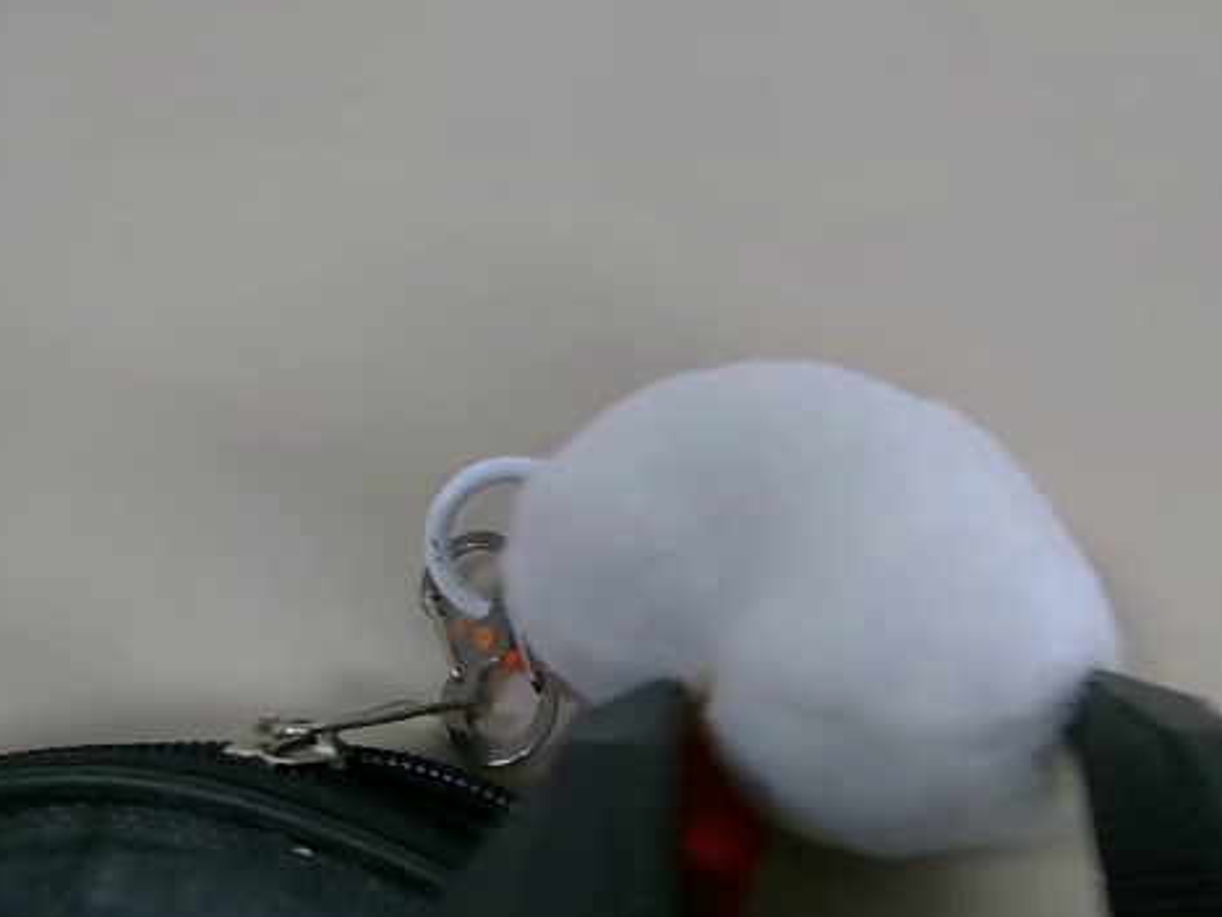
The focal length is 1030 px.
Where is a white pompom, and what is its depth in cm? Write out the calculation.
Position in the image: (823, 594)
Edge pixels: (580, 433), (1058, 737)
Apparent size = sqrt((1058 - 580)^2 + (737 - 433)^2) = 566 px
True size ≈ 5.7 cm
Depth = focal length * true size / apparent size = 1030 * 5.7 / 566 = 10.4 cm
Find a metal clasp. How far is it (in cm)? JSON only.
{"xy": [479, 659], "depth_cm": 12.5}
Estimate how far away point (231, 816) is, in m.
0.11
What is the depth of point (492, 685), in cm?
12.4
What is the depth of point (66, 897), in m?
0.11
